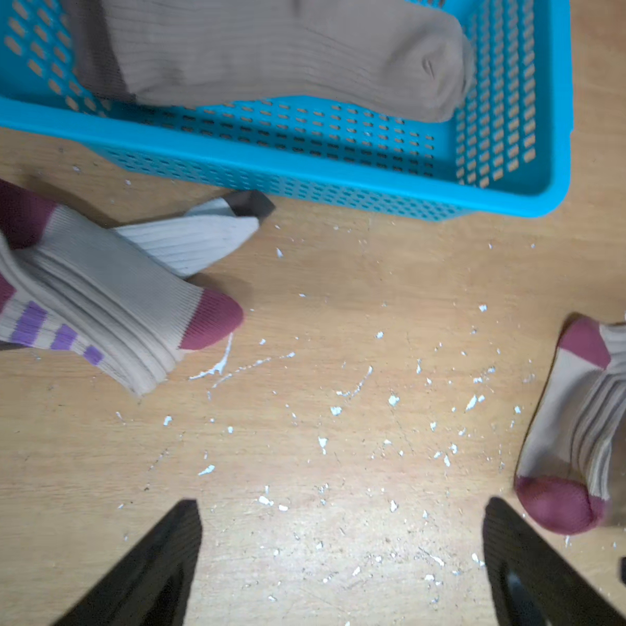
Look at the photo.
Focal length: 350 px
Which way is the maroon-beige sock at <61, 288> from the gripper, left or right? Left, judging by the image.
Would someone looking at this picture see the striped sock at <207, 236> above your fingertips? Yep.
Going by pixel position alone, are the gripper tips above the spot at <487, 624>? Yep.
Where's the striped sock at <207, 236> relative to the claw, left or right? Left for the striped sock at <207, 236>.
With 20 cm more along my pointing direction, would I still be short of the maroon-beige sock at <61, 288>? nope
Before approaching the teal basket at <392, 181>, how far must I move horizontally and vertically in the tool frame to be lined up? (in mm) Shift 38 mm to the right and 60 mm up.
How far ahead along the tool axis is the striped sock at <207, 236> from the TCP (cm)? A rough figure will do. It's 20 cm.
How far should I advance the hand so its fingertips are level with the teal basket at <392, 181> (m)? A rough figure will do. Roughly 0.15 m.
